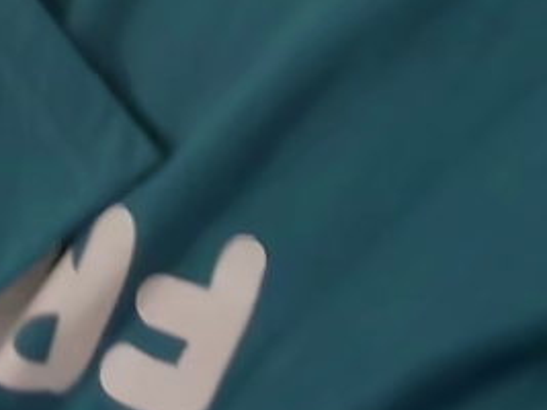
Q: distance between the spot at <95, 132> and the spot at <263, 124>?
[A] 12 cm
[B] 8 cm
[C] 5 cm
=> [C]
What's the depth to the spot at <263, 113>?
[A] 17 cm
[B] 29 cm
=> [B]
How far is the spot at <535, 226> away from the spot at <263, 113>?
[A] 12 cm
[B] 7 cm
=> [B]
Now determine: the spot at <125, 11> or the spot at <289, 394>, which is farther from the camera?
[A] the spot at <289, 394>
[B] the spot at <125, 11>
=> [B]
